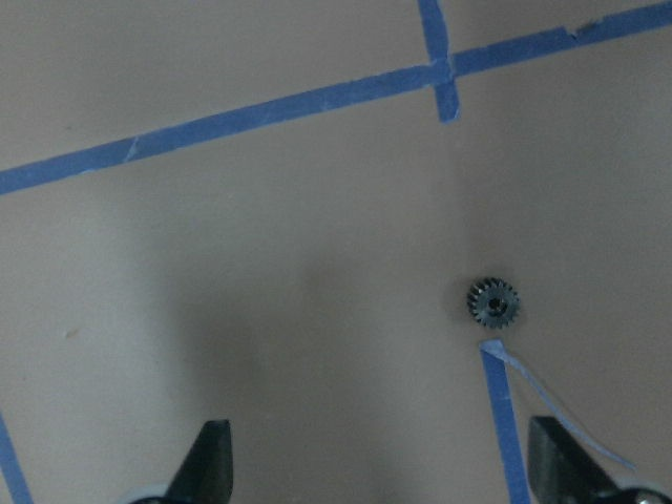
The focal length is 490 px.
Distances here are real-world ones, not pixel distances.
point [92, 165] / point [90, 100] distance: 0.028 m
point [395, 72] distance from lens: 0.210 m
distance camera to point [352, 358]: 0.230 m
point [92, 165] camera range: 0.216 m
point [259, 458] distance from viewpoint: 0.239 m
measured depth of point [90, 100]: 0.212 m
